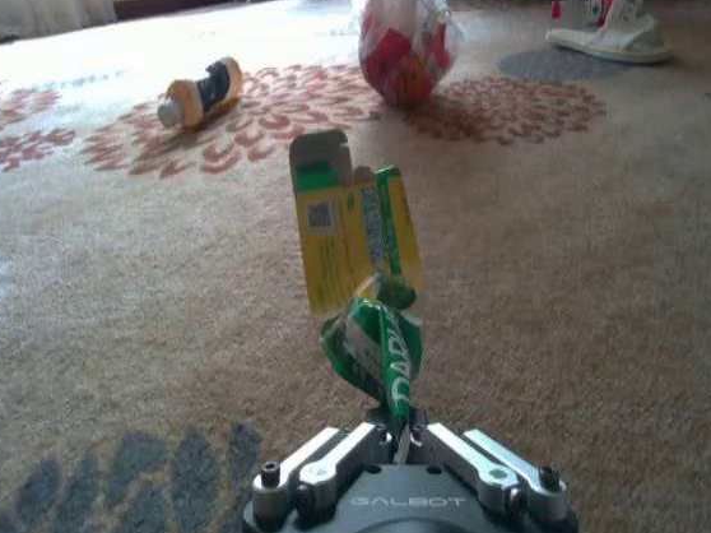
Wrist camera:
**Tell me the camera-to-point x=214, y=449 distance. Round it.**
0.24 metres.

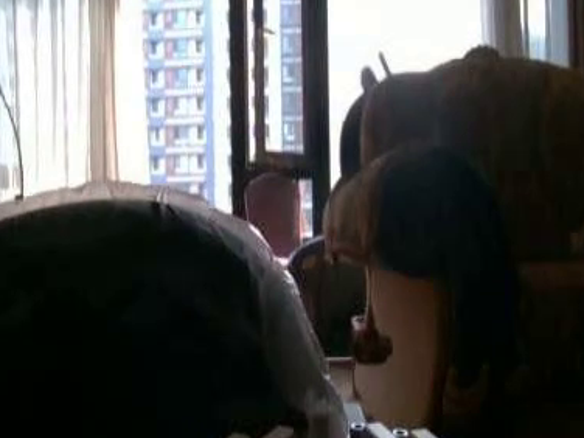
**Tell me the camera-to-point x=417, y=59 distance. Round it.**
3.77 metres.

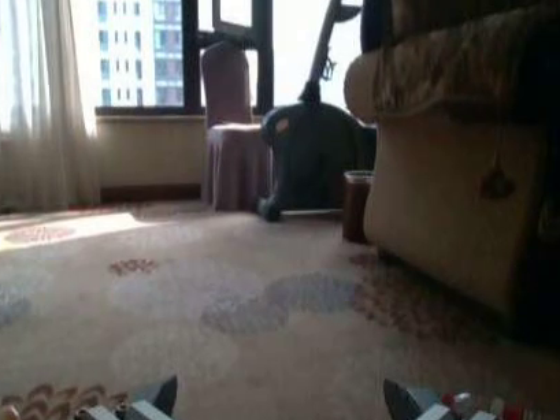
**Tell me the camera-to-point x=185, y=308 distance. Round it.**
1.41 metres.

